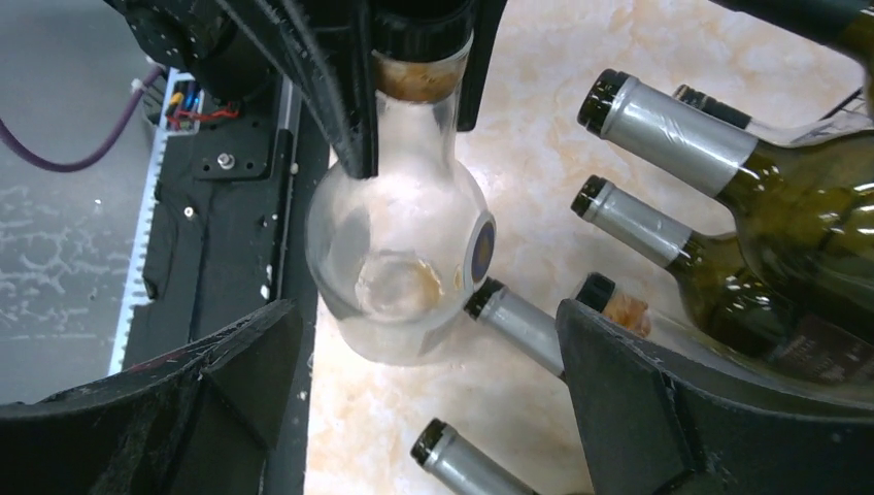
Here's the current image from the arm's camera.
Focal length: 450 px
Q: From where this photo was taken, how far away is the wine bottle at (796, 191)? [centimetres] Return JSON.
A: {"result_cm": 17.1}
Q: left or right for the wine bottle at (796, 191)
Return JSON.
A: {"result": "right"}
